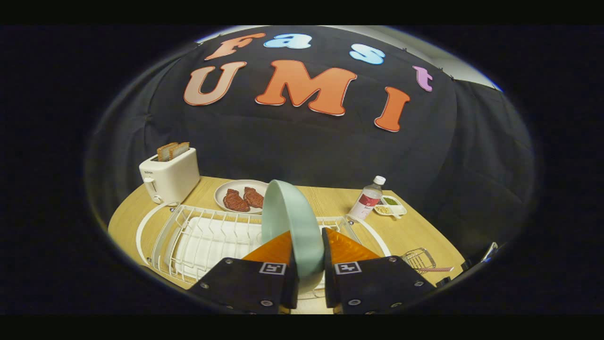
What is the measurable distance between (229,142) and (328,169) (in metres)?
0.422

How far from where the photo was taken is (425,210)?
0.751 metres

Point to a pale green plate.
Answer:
(288,217)

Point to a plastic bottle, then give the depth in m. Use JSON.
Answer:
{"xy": [367, 200], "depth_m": 0.386}

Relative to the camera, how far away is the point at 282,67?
16.85 inches

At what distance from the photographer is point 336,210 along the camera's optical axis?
1.631 ft

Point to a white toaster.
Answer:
(170, 177)

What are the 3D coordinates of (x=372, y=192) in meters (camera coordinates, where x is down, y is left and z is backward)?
(0.050, -0.174, -0.378)

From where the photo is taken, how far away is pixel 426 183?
2.304ft

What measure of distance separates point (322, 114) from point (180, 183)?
0.543 meters

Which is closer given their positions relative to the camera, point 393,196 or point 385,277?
point 385,277

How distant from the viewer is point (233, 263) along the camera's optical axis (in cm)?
6.9

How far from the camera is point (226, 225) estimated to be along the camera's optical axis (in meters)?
0.319

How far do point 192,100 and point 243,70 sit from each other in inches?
9.82

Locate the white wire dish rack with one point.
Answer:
(198, 236)

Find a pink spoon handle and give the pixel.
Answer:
(436,269)

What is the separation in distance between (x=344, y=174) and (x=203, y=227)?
0.577 meters

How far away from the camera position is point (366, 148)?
0.620m

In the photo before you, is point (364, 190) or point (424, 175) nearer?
point (364, 190)

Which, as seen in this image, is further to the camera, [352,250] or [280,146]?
[280,146]

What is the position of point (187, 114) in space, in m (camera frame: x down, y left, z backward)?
(-0.295, 0.491, -0.451)

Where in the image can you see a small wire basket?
[419, 259]

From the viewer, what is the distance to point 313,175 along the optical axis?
0.650 m
